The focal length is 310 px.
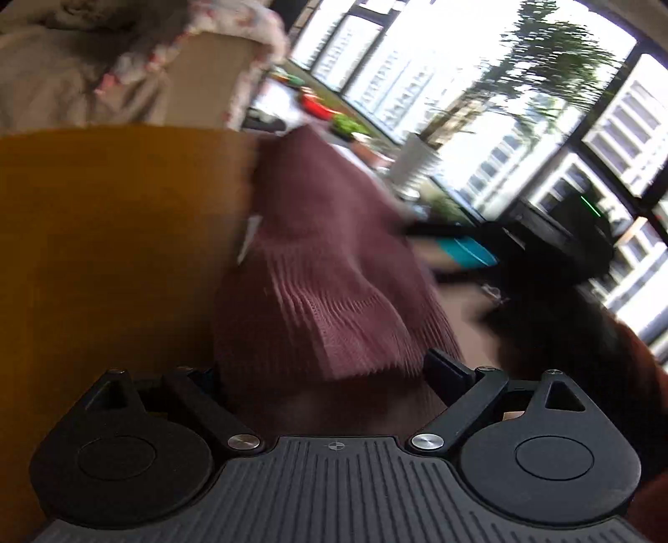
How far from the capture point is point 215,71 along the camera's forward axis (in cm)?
64.1

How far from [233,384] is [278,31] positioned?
87.9 cm

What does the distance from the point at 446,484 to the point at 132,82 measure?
2.763 ft

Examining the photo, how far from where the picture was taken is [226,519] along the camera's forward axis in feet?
0.134

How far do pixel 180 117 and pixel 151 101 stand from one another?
111 millimetres

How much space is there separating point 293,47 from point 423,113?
2149 millimetres

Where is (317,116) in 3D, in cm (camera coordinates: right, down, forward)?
(-14.9, -138.2, 245.7)

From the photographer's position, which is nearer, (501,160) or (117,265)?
(117,265)

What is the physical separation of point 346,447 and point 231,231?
0.649ft

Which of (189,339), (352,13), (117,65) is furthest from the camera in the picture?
(352,13)

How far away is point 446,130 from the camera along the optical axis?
173.6 centimetres

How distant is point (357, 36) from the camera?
2.477 meters

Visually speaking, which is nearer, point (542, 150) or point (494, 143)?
point (542, 150)

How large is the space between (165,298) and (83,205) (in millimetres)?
99

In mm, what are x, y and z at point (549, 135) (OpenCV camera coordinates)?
(1369, -898, 1490)

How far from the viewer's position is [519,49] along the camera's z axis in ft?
4.321

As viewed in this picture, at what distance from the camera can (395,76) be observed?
2290 millimetres

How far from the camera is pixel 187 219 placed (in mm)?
210

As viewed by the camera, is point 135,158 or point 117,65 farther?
point 117,65

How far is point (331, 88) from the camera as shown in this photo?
281.7 centimetres

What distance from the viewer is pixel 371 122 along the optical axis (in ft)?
8.097

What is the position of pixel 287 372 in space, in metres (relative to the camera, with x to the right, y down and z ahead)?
(-0.018, 0.037, 0.116)

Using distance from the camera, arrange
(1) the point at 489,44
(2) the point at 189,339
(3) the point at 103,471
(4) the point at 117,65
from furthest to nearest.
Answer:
(1) the point at 489,44, (4) the point at 117,65, (2) the point at 189,339, (3) the point at 103,471
